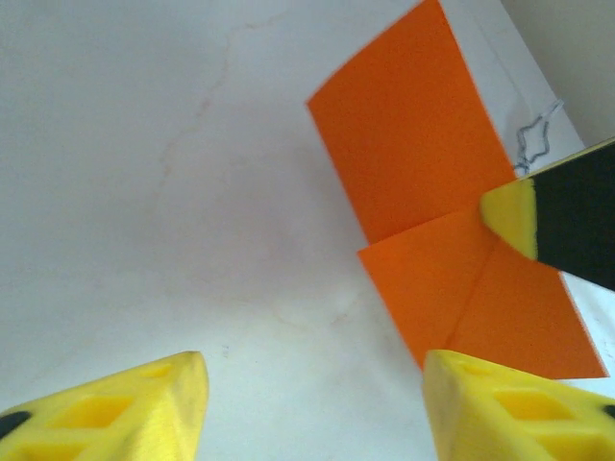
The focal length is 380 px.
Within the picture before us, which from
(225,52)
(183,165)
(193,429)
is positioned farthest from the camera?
(225,52)

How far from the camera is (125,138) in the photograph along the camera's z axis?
0.241 m

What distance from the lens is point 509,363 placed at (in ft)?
0.662

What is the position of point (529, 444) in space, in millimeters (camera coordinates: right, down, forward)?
(32, 31, 54)

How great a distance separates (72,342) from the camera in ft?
0.627

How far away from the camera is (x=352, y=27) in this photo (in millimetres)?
384

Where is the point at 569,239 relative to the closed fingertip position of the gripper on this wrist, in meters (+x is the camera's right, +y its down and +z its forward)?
(0.101, -0.031, 0.053)

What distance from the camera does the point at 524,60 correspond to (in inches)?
20.96

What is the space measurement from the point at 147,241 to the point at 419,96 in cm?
17.4

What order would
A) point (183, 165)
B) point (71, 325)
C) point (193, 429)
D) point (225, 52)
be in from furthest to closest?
point (225, 52), point (183, 165), point (71, 325), point (193, 429)

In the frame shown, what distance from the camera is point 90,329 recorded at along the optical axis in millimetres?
197

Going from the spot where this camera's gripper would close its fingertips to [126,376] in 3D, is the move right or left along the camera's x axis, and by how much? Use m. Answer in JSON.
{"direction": "left", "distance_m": 0.039}

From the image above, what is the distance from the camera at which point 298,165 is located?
11.53 inches

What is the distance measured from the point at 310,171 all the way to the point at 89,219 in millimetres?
156

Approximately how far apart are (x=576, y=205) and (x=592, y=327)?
0.328m

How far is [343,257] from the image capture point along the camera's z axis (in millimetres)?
281

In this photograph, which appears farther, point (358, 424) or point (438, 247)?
point (358, 424)

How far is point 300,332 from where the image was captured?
246mm

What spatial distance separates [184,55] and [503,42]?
17.99 inches

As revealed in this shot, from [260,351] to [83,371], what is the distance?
95 millimetres

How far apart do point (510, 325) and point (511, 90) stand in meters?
0.403

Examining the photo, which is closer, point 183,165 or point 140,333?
point 140,333

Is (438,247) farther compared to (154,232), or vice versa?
(154,232)

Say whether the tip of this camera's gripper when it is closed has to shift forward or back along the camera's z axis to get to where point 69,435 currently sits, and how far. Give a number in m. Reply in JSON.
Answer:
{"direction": "back", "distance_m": 0.035}

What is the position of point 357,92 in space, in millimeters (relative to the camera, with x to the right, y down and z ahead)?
(29, -79, 217)

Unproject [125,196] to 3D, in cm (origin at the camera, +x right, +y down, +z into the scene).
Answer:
(-11.1, -2.0, 22.8)

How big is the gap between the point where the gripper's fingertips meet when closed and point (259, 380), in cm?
14.6
